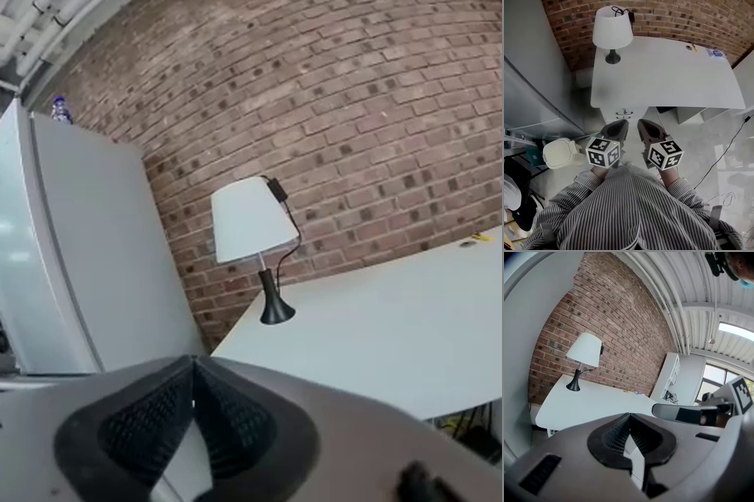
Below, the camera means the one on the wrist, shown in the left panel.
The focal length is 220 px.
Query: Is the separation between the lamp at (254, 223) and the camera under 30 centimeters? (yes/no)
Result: no
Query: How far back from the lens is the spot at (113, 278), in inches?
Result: 21.0 inches
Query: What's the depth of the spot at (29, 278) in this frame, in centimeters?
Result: 34.8 centimeters
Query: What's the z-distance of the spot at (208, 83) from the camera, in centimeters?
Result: 78.7 centimeters
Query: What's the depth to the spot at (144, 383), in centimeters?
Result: 7.1 centimeters
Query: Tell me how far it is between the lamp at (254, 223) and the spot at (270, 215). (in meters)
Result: 0.044 meters
